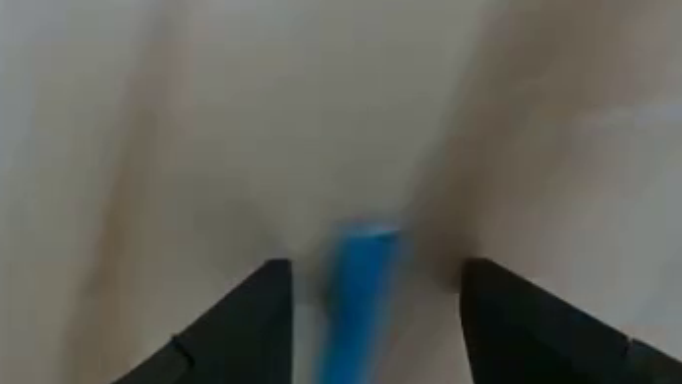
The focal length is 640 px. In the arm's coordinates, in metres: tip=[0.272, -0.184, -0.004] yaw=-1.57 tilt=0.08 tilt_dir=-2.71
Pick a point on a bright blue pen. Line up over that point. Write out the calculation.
Bright blue pen: pixel (349, 363)
Going straight down, the gripper lands at: (381, 283)
Offset right in the picture ≈ -0.006 m
Offset up in the picture ≈ -0.017 m
Picture right, in the arm's axes = (cos(yaw), sin(yaw)) = (cos(-1.57), sin(-1.57)) = (0.001, -1.000)
Picture up, in the arm's axes = (-sin(yaw), cos(yaw)) = (1.000, 0.001)
Move = offset right * picture right + offset up * picture up = -0.006 * (0.001, -1.000) + (-0.017) * (1.000, 0.001) = (-0.017, 0.006) m
Goal = tip + move = (0.272, -0.184) + (-0.017, 0.006) = (0.255, -0.178) m
Distance to move = sqrt((-0.017)^2 + 0.006^2) = 0.018 m
Lined up before the move (within 0.02 m)? 0.018 < 0.02, so yes
